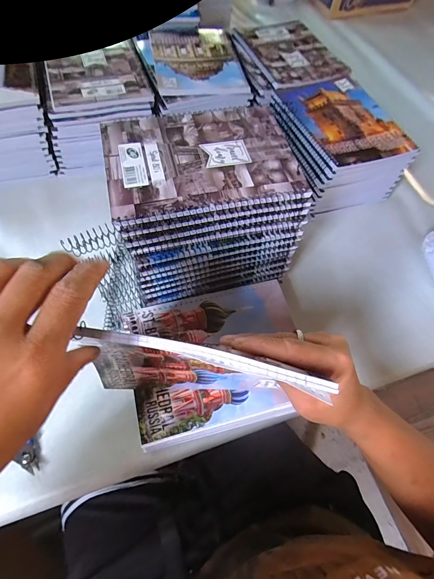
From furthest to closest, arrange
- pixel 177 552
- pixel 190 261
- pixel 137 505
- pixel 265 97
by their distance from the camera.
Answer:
pixel 265 97, pixel 137 505, pixel 177 552, pixel 190 261

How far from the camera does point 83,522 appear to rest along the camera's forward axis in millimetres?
436

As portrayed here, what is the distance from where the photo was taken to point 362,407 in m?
0.25

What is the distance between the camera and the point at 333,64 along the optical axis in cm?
55.1

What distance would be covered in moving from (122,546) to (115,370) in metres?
0.28

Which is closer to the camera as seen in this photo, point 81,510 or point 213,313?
point 213,313

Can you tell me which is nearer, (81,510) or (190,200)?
(190,200)

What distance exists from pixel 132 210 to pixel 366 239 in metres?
0.38

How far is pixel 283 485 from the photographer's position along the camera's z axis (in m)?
0.44

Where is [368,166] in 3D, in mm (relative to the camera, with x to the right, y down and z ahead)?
(219, -178, 448)

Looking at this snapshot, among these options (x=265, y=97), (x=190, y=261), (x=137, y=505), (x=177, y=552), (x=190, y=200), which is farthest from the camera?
(x=265, y=97)

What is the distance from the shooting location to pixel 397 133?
0.47 meters

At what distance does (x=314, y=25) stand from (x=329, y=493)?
1.11 meters

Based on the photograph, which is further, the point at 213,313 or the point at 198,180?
the point at 213,313

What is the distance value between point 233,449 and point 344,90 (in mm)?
607

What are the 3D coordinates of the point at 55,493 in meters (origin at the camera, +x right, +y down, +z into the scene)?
(-0.169, 0.213, 0.324)

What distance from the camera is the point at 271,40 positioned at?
580 millimetres

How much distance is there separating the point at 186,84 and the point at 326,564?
0.62 meters

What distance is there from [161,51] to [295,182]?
0.41m

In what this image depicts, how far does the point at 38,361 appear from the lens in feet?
0.47

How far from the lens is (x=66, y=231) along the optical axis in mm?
484

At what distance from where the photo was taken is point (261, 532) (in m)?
0.38

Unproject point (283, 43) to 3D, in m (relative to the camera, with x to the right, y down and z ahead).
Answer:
(0.123, -0.460, 0.577)
